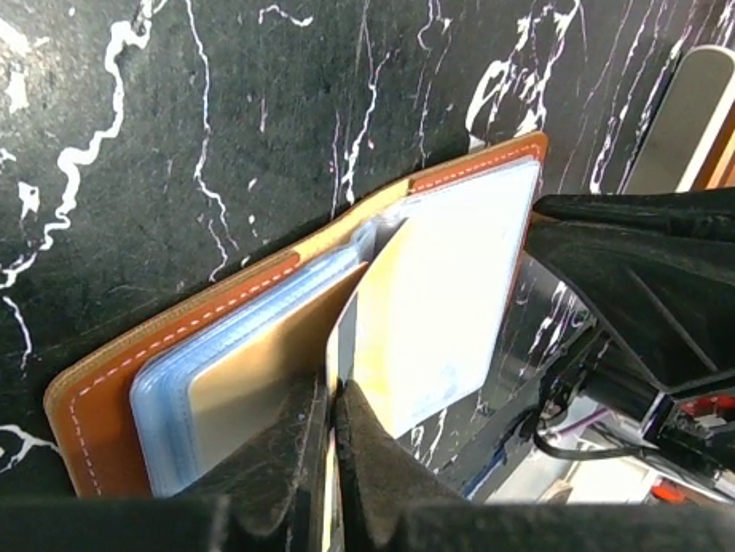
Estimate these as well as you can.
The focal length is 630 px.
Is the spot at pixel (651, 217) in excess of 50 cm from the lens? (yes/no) No.
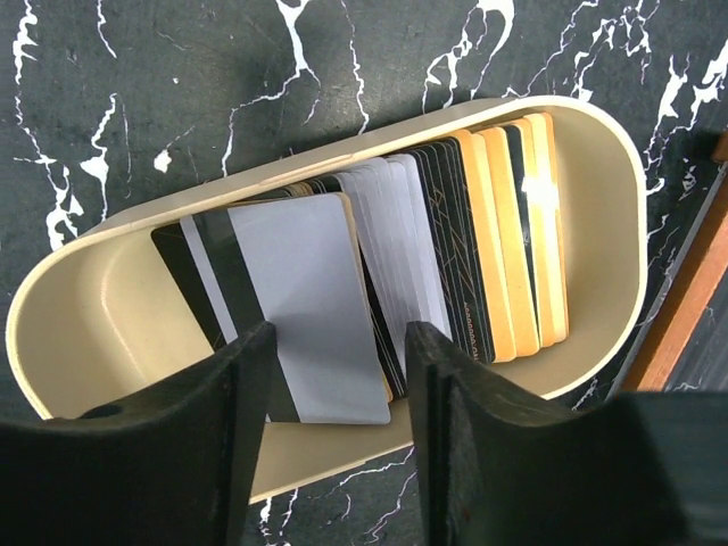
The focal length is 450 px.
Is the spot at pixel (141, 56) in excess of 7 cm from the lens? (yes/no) Yes.
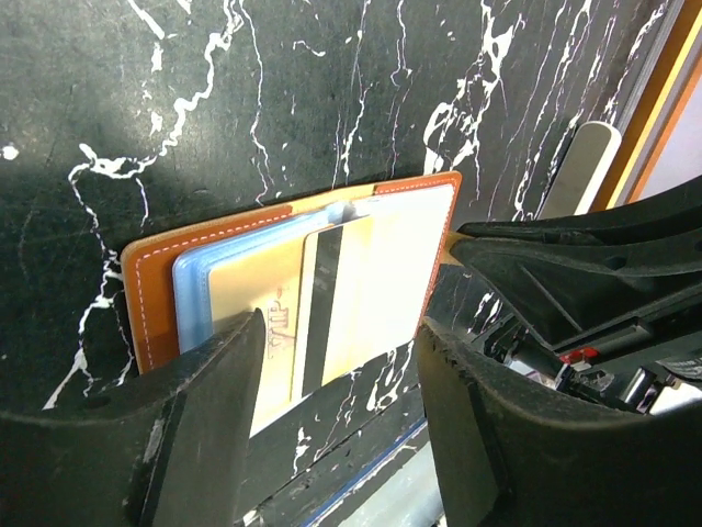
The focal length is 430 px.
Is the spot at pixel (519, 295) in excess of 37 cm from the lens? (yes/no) No.
